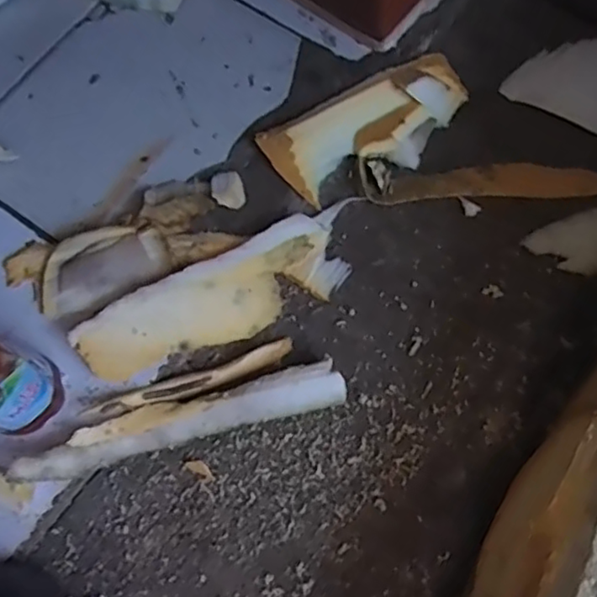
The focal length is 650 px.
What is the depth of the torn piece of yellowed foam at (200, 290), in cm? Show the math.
Edges: (67, 340), (361, 199)
Actual span ≈ 27.8 cm
Span in pixels = √((361 − 67)² + (340 − 199)²) = 326 px
Depth = focal length × actual span ÷ span in pixels = 650 × 27.8 ÷ 326 = 55.4 cm
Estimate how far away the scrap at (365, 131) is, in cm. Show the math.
Edges: (281, 177), (451, 66)
Actual span ≈ 19.1 cm
Span in pixels = √((451 − 281)² + (177 − 66)²) = 203 px
Depth = focal length × actual span ÷ span in pixels = 650 × 19.1 ÷ 203 = 61.2 cm
